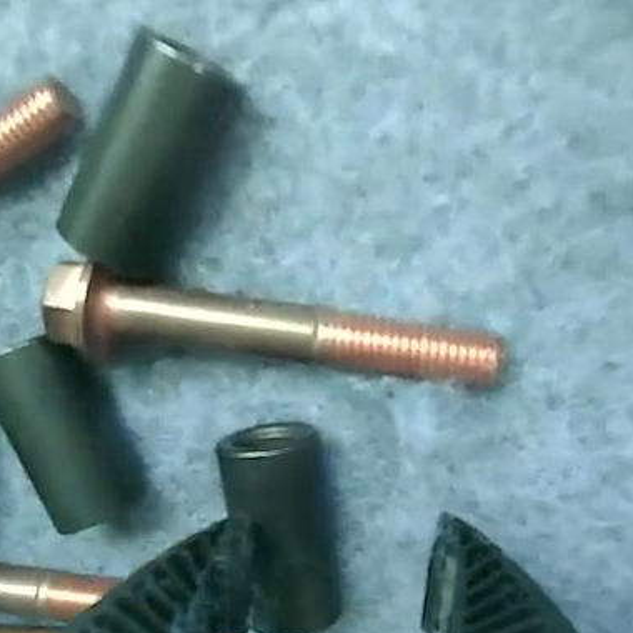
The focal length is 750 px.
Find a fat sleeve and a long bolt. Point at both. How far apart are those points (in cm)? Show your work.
Fat sleeve: pixel (149, 152), depth ~ 11.3 cm
Long bolt: pixel (274, 327), depth ~ 12.1 cm
Offset across the image ~ 3.1 cm
Depth offset = 12.1 - 11.3 = 0.8 cm
Distance = sqrt(offset across the image**2 + depth offset**2) = sqrt(3.1**2 + 0.8**2) = 3.2 cm
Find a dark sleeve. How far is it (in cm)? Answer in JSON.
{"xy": [280, 530], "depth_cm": 12.5}
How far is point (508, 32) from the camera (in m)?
0.109
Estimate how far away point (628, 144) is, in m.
0.109
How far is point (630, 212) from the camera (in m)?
0.111
